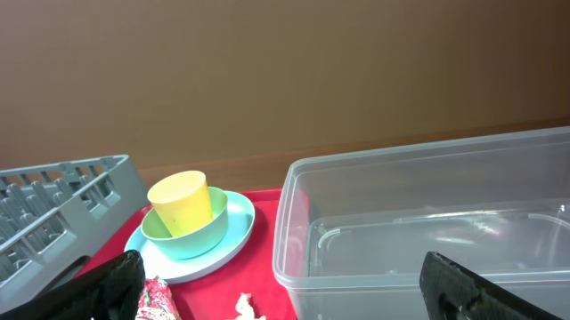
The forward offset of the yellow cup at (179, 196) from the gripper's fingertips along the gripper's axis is 22.9 centimetres.
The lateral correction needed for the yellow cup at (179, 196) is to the left.
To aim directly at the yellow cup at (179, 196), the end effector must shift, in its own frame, down.
